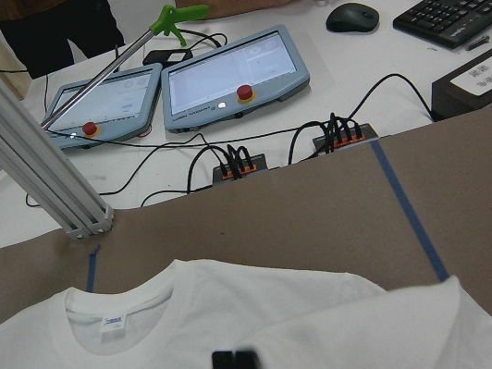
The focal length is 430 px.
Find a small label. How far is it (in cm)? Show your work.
Location: (110, 323)
Edge pixels: (101, 325), (124, 322)
Size in pixels = √((124 − 101)² + (325 − 322)²) = 23 px
Real size ≈ 2.9 cm
Distance = focal length × real size / size in pixels = 430 × 2.9 / 23 = 54.2 cm
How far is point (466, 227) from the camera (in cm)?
43.8
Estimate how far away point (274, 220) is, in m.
0.53
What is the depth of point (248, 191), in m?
0.57
